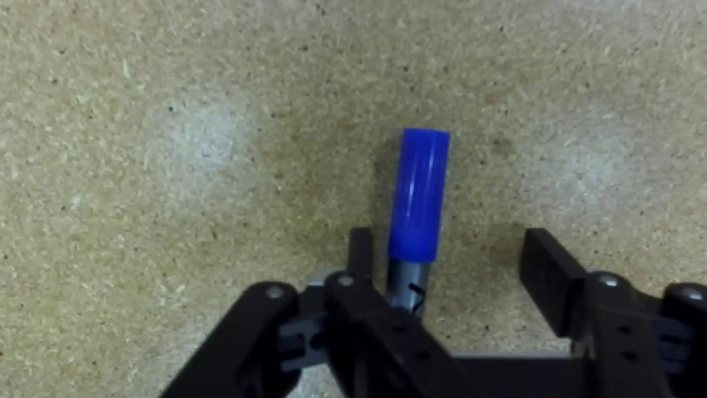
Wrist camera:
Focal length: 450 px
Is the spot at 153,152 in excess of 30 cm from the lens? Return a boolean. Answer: False
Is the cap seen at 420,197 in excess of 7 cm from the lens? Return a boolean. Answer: True
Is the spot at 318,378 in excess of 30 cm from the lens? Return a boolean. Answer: False
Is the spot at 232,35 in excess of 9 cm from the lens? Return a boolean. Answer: True
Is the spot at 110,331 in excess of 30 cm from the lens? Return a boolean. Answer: False
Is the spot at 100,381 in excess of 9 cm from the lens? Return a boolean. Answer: True
